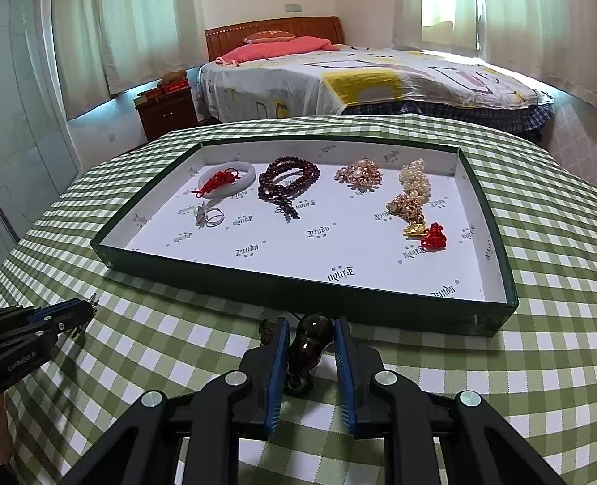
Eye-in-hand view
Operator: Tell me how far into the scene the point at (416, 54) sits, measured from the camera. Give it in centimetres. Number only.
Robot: 138.4
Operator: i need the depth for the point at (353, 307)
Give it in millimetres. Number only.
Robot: 147
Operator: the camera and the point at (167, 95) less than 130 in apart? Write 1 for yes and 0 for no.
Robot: 1
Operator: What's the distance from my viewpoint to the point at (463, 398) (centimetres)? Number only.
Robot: 5.9
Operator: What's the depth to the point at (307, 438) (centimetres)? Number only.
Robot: 11.1
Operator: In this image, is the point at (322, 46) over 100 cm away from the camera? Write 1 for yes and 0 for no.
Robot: 1
